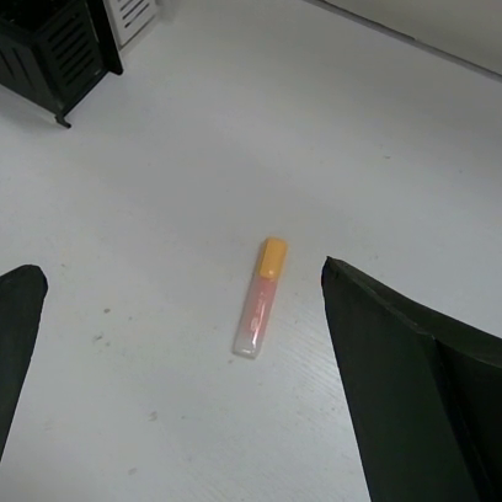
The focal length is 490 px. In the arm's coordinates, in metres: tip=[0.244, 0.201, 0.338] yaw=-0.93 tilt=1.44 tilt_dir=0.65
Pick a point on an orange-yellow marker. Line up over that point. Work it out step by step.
Orange-yellow marker: at (255, 314)
Going straight down, the gripper lands at: (220, 428)
Gap right in the picture ~ 0.037 m
Gap up in the picture ~ 0.096 m
Picture right, in the arm's axes = (cos(yaw), sin(yaw)) = (cos(-0.93), sin(-0.93)) = (0.598, -0.802)
Picture up, in the arm's axes = (-sin(yaw), cos(yaw)) = (0.802, 0.598)
Move = gap right * picture right + gap up * picture up = 0.037 * (0.598, -0.802) + 0.096 * (0.802, 0.598) = (0.099, 0.028) m
Target = tip + move = (0.244, 0.201) + (0.099, 0.028) = (0.343, 0.229) m
Distance to move = sqrt(0.099**2 + 0.028**2) = 0.103 m
Lined up already (within 0.02 m)? 0.103 >= 0.02, so no
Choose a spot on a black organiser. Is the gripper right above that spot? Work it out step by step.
Black organiser: at (37, 33)
Going straight down, the gripper lands at: (220, 428)
Gap right in the picture ~ -0.166 m
Gap up in the picture ~ 0.345 m
Picture right, in the arm's axes = (cos(yaw), sin(yaw)) = (cos(-0.93), sin(-0.93)) = (0.598, -0.802)
Picture up, in the arm's axes = (-sin(yaw), cos(yaw)) = (0.802, 0.598)
Move = gap right * picture right + gap up * picture up = -0.166 * (0.598, -0.802) + 0.345 * (0.802, 0.598) = (0.177, 0.339) m
Target = tip + move = (0.244, 0.201) + (0.177, 0.339) = (0.421, 0.540) m
Distance to move = sqrt(0.177**2 + 0.339**2) = 0.382 m
Lined up (within 0.02 m)? 0.382 >= 0.02, so no
